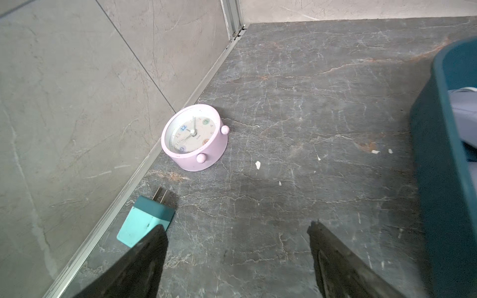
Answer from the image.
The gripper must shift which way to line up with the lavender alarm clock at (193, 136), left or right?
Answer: I'd say left.
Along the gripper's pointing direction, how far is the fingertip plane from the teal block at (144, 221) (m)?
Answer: 0.061 metres in the pointing direction.
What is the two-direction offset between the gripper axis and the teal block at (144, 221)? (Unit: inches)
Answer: The gripper should go 3.9 inches to the left and 2.5 inches down.
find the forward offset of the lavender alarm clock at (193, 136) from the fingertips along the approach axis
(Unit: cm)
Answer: 14.7 centimetres along the approach axis.
